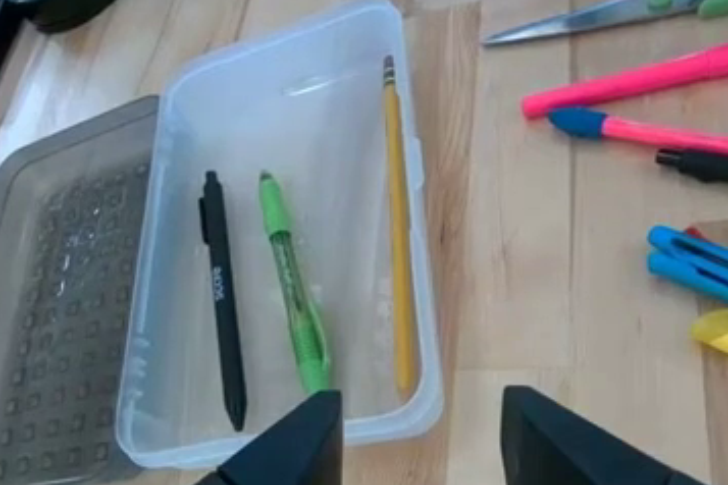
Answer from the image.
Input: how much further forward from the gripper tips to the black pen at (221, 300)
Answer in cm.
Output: Roughly 19.0 cm.
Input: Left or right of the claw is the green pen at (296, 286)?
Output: Left.
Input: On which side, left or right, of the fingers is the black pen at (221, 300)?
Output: Left.
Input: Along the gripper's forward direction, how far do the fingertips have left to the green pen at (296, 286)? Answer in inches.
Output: Roughly 7.3 in.
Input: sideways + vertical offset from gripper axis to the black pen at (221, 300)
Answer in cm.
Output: Left by 7.7 cm; down by 4.6 cm.
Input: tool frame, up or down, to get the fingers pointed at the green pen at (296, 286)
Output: Down.
